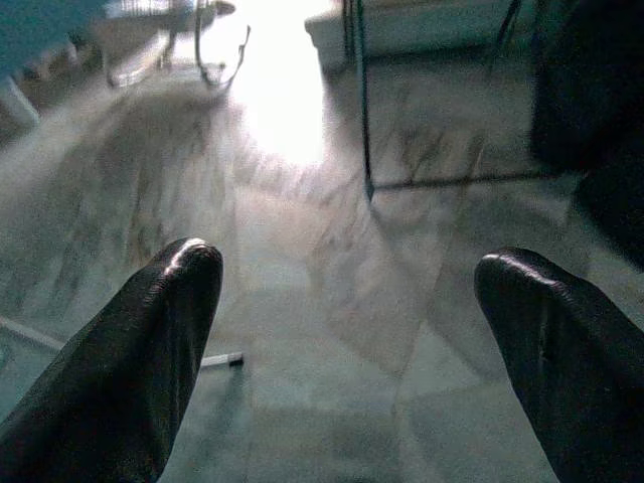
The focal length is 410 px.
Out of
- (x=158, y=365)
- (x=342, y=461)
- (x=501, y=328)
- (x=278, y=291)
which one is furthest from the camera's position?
(x=278, y=291)

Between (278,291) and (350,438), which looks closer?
(350,438)

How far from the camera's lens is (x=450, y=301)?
880 mm

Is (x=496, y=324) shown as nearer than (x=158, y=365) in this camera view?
No

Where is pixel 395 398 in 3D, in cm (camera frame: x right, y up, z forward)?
(13.2, -29.4, 76.6)

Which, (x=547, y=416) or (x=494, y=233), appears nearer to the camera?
(x=547, y=416)

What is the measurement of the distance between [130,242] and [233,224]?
274mm

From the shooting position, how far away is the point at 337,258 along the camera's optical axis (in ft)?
3.22

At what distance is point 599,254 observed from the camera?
0.92 meters

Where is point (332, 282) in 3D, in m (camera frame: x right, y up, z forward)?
(0.016, -0.092, 0.936)

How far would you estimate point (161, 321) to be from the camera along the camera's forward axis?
6.8 centimetres

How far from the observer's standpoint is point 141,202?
1.18 metres

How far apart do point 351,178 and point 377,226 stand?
0.673 feet

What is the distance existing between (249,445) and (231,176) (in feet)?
2.49

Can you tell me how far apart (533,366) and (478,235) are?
96.5cm

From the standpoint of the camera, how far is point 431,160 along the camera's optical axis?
47.09 inches

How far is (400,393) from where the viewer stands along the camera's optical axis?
2.528 ft

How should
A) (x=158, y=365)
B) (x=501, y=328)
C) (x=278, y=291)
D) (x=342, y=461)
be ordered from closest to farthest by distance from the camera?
(x=158, y=365) < (x=501, y=328) < (x=342, y=461) < (x=278, y=291)

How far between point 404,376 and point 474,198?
1.718 ft

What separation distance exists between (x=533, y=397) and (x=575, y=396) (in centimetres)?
1.3

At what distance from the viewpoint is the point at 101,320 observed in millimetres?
66

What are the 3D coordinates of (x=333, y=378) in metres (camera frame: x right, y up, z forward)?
(0.016, -0.266, 0.796)

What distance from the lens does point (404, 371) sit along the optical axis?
2.610ft
